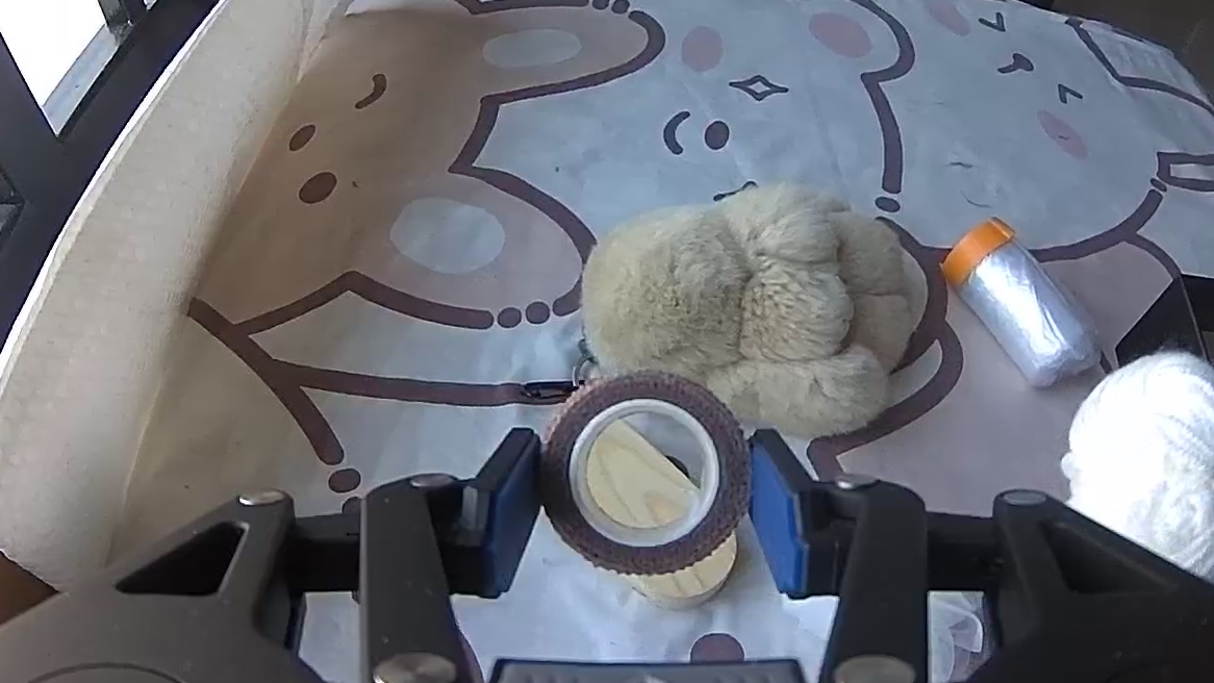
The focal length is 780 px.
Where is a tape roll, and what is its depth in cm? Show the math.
Location: (608, 544)
Edges: (645, 372), (645, 574)
Apparent size = 574 - 372 = 202 px
Actual size ≈ 3.8 cm
Distance from the camera = focal length · actual size / apparent size = 780 · 3.8 / 202 = 14.7 cm
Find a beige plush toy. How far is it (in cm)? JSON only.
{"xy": [782, 299], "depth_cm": 31.2}
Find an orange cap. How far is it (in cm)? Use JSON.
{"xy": [985, 237], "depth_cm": 37.0}
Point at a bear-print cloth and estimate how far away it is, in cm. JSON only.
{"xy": [492, 106], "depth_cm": 47.2}
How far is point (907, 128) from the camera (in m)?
0.477
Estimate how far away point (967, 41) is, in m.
0.542
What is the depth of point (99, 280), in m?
0.244
